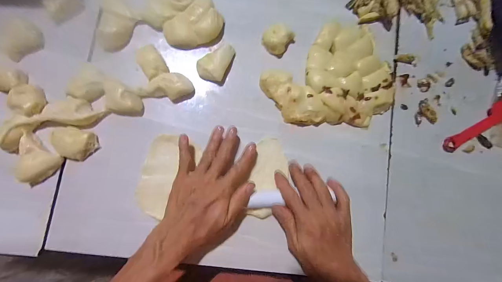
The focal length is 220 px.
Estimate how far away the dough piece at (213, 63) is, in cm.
34.3
